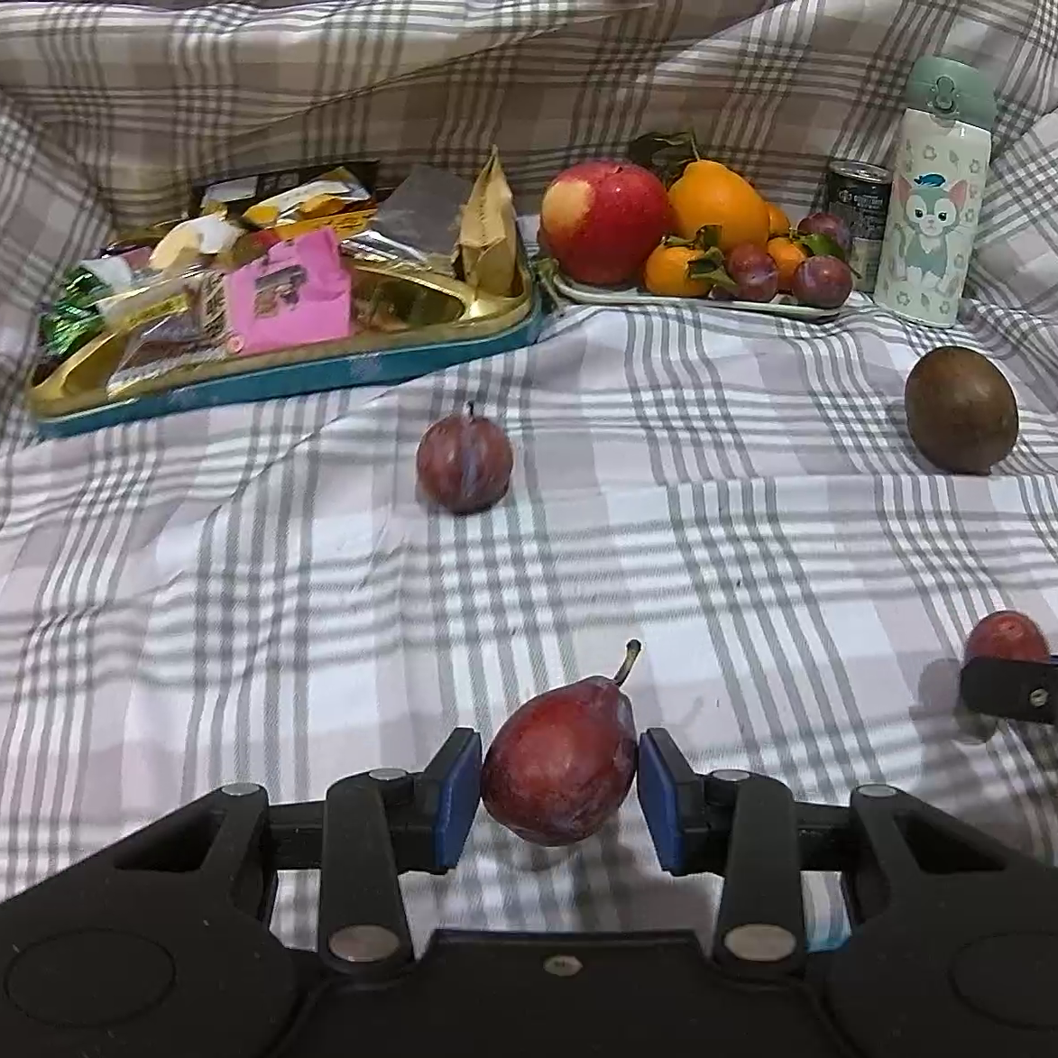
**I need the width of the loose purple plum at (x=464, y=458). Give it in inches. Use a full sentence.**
The estimated width of the loose purple plum at (x=464, y=458) is 1.5 in.

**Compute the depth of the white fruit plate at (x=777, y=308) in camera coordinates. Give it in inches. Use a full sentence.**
The distance from the camera to the white fruit plate at (x=777, y=308) is 14.3 in.

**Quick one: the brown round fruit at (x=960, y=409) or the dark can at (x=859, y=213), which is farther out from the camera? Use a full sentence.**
Of the dark can at (x=859, y=213) and the brown round fruit at (x=960, y=409), the one farther from the camera is the dark can.

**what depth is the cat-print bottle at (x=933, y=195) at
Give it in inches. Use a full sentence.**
Measured from the camera, the cat-print bottle at (x=933, y=195) is 13.1 in away.

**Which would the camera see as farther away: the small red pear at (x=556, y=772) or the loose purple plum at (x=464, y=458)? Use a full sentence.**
Of the small red pear at (x=556, y=772) and the loose purple plum at (x=464, y=458), the more remote from the camera is the loose purple plum.

